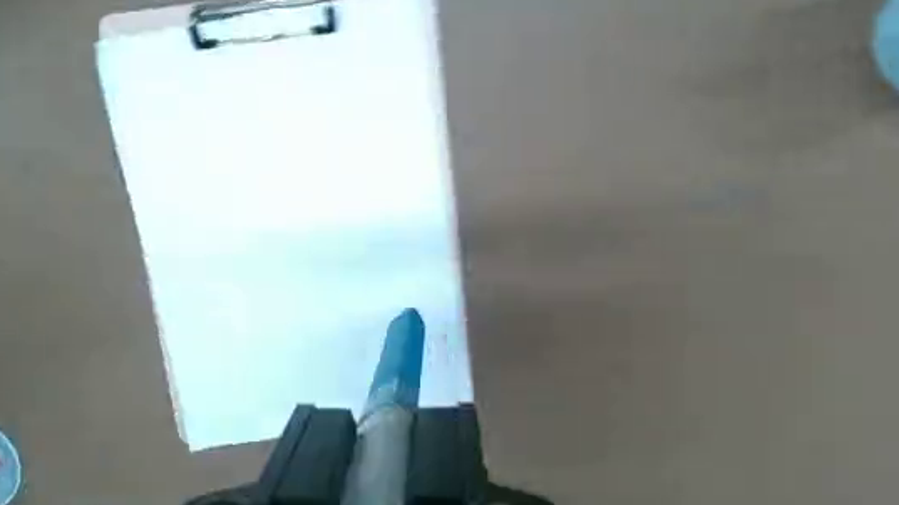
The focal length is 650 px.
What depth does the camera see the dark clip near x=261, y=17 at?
Roughly 414 millimeters.
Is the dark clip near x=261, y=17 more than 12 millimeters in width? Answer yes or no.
Yes.
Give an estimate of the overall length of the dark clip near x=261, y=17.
Roughly 97 millimeters.
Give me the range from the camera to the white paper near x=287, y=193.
Roughly 440 millimeters.
